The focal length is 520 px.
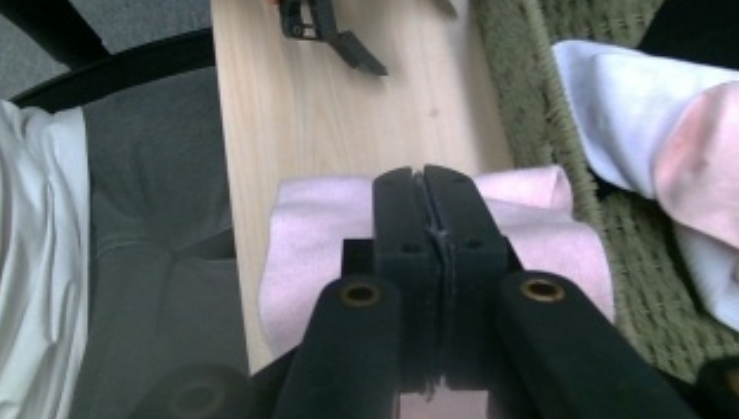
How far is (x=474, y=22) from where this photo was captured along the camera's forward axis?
35.4 cm

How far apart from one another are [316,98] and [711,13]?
0.853 feet

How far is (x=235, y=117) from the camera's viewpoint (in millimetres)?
372

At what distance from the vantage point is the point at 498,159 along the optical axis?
1.097 feet

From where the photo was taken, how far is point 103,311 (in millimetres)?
422

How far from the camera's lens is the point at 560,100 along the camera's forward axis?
0.21 m

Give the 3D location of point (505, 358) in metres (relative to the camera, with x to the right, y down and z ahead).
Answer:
(0.020, 0.021, 0.075)

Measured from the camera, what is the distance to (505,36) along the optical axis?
278mm

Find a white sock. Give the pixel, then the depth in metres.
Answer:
(612,84), 0.284 metres

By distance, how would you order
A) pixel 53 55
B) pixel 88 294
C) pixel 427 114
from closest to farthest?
pixel 427 114 < pixel 88 294 < pixel 53 55

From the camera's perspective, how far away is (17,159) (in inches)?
16.83

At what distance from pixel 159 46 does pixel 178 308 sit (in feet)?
1.06

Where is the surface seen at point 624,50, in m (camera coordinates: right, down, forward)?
(0.150, -0.093, 0.295)

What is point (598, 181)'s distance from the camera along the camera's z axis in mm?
304

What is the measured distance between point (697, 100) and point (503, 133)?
0.11 m

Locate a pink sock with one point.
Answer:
(311,240)

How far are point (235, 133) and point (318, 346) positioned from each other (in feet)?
1.08

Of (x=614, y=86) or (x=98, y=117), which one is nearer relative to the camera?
(x=614, y=86)

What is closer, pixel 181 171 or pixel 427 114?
pixel 427 114
